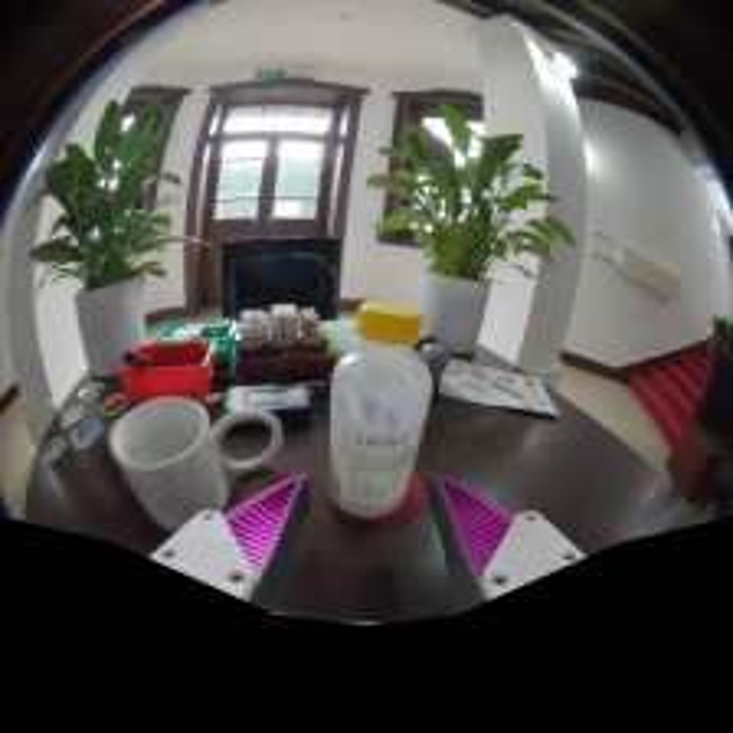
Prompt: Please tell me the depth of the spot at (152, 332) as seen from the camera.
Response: I'd estimate 2367 mm.

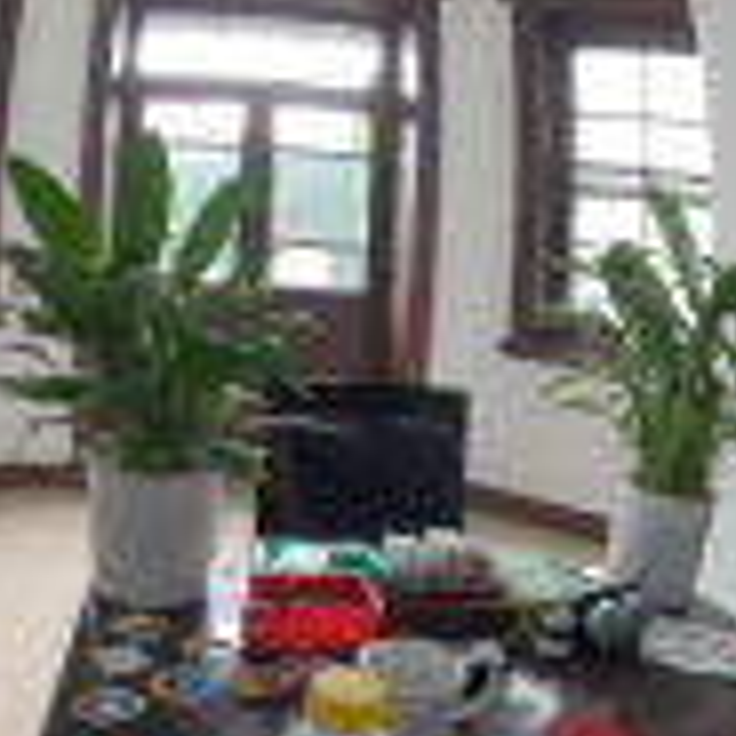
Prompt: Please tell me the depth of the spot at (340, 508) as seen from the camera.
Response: I'd estimate 1273 mm.

